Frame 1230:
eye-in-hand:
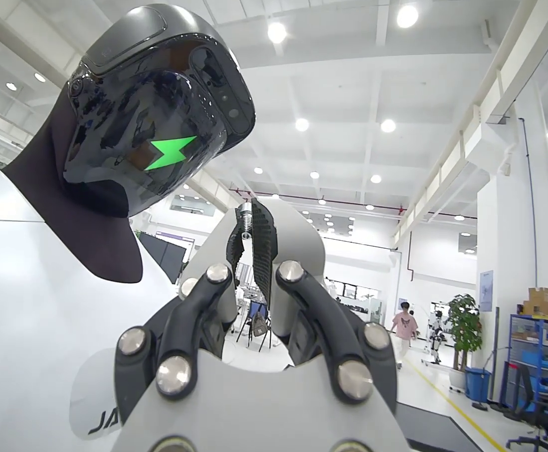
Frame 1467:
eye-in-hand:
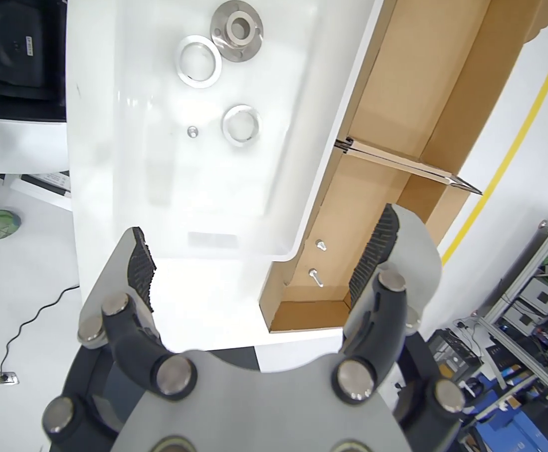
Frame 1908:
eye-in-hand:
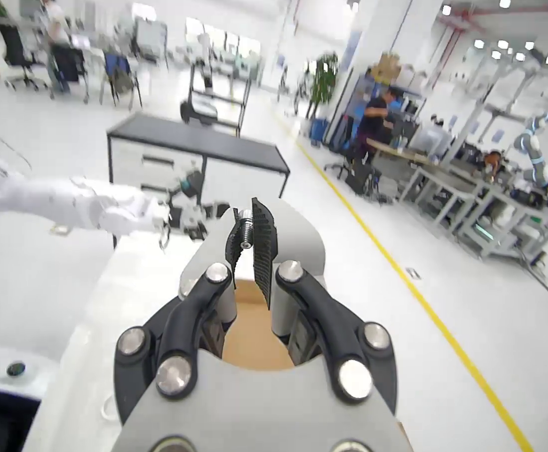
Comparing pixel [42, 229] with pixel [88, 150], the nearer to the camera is pixel [42, 229].
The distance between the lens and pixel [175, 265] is 0.73 m.
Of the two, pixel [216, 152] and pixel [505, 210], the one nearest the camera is pixel [216, 152].
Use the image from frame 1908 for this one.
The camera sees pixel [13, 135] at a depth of 2.36 m.
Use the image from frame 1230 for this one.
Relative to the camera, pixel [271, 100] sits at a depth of 5.43 m.
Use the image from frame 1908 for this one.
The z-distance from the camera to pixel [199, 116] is 3.34 m.
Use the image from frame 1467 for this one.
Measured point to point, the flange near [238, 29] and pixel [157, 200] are 0.22 m apart.
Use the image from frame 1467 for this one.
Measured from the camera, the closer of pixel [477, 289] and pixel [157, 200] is pixel [157, 200].
